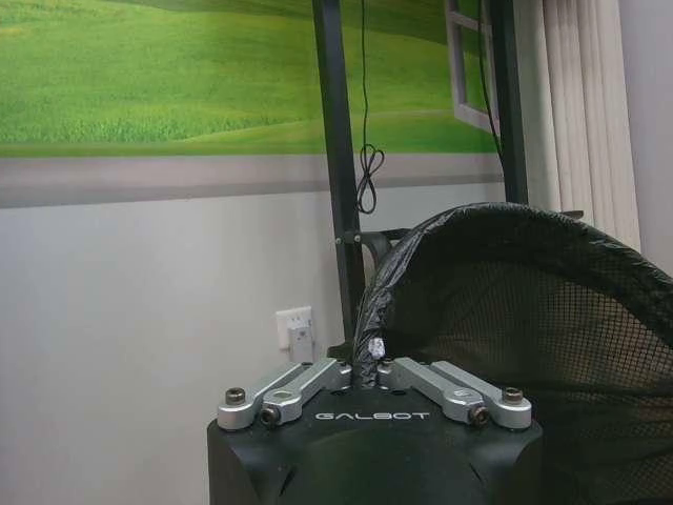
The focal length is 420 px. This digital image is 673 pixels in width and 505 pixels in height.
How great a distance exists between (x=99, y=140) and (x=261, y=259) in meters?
0.377

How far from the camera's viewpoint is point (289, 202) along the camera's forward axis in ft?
3.010

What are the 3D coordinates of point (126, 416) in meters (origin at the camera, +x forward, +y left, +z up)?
(0.777, 0.404, -0.298)

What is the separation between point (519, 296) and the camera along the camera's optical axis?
0.281 meters

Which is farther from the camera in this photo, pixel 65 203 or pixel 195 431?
pixel 195 431

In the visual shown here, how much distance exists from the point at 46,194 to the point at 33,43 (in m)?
0.260

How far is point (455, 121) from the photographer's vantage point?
1125mm

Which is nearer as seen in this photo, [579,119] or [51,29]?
[51,29]

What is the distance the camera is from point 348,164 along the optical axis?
0.822 m

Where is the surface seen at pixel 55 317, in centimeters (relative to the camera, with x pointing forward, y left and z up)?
(72.6, 50.5, -10.3)

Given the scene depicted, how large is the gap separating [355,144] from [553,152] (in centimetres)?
53.9

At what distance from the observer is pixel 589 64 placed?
1154mm

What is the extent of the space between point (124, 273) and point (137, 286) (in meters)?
0.034

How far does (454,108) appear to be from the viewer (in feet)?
3.690

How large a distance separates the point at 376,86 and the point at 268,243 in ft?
1.560

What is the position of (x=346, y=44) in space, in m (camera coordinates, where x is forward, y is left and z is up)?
(0.975, -0.016, 0.508)

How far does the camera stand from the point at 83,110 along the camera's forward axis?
743 millimetres

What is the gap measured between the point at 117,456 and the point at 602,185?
136.1cm

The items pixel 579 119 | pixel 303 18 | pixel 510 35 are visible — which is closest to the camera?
pixel 303 18

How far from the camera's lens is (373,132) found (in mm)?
1012

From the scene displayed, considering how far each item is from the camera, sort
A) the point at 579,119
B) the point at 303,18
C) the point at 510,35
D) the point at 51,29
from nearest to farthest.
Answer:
the point at 51,29 → the point at 303,18 → the point at 510,35 → the point at 579,119

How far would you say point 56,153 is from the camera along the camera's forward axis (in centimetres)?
72.5
